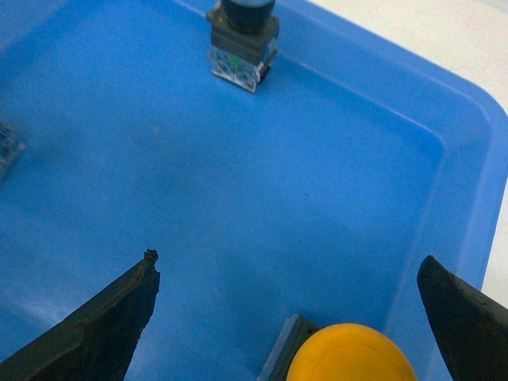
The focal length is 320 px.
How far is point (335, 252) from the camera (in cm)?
17.9
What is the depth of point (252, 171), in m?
0.19
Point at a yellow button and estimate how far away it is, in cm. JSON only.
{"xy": [348, 358], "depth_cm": 8.7}
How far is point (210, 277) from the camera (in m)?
0.17
